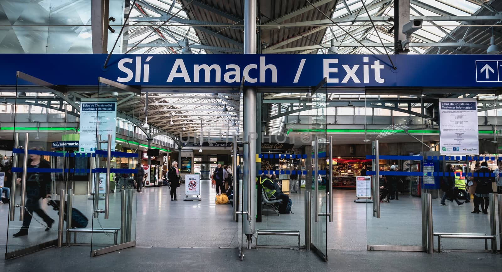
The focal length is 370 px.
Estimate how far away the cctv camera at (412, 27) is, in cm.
514.5
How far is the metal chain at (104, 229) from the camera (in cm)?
479.1
